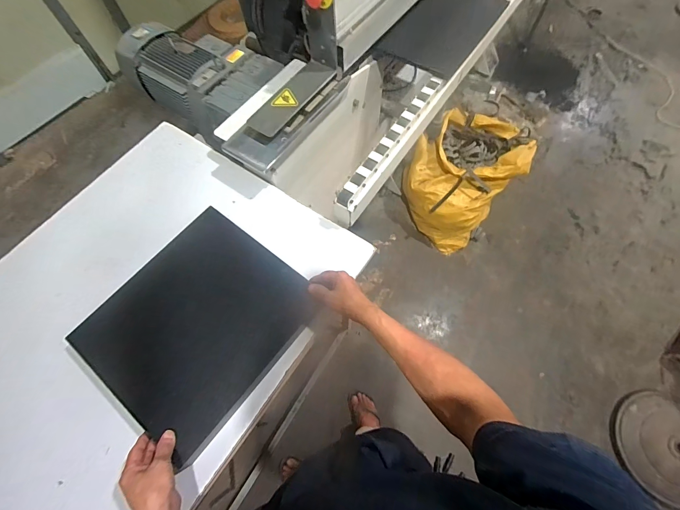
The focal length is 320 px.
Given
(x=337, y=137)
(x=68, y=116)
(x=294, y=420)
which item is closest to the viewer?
(x=337, y=137)

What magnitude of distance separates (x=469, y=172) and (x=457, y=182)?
0.261ft

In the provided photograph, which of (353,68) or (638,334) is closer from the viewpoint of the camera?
(353,68)

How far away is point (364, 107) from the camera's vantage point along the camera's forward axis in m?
1.01

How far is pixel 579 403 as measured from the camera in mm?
1434

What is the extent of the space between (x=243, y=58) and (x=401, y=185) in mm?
1086

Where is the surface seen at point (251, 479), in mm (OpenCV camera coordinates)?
(-340, 864, 1231)

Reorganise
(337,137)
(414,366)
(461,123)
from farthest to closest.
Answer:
(461,123)
(337,137)
(414,366)

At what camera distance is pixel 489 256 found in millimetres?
1690

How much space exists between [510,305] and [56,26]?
2.99 metres

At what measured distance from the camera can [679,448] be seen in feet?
4.16

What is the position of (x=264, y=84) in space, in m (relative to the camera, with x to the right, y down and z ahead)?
(-0.209, -0.473, 0.889)

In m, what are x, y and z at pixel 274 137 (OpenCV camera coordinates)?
(-0.155, -0.279, 0.762)

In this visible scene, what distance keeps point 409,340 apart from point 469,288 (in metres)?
1.23

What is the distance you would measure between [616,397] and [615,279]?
2.056ft

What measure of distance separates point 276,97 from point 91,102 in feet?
6.83

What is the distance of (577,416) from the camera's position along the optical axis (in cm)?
142.7

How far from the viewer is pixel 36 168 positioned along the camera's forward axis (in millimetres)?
1928

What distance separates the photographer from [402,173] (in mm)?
1765

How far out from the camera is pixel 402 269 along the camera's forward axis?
1.69 meters

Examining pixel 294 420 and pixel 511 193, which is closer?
pixel 294 420

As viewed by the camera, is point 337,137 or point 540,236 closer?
point 337,137

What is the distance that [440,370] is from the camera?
1.496 ft
